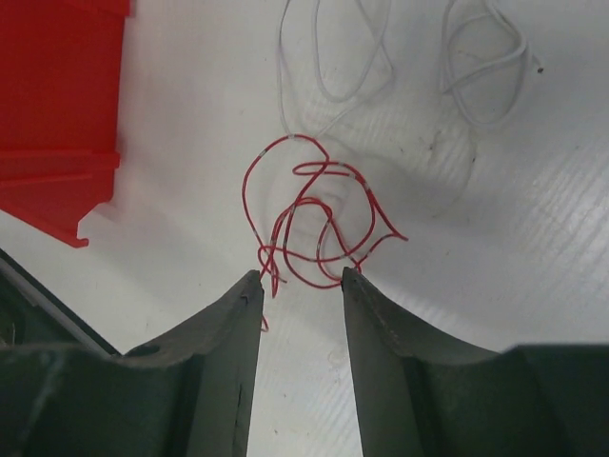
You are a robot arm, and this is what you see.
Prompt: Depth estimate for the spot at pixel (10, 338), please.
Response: 34.6 centimeters.

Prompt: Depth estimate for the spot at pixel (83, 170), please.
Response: 21.7 centimeters.

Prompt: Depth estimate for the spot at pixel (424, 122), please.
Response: 15.4 centimeters.

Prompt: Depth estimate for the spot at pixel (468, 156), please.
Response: 14.9 centimeters.

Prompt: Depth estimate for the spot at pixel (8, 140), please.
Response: 17.7 centimeters.

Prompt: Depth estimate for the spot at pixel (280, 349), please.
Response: 21.4 centimeters.

